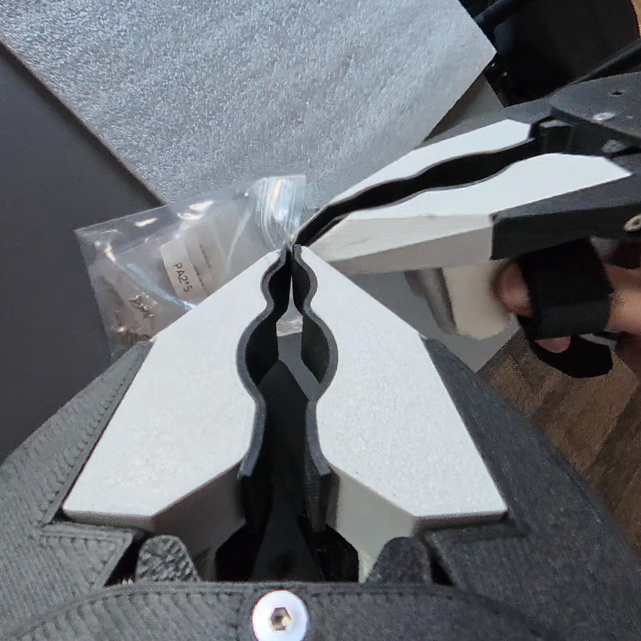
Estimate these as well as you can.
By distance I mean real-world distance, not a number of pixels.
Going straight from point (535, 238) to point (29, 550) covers 136 mm.
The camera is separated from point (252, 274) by 117 mm.
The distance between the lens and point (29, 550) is 60 mm.
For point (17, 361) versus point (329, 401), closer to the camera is point (329, 401).
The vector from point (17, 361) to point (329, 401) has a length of 136 mm.
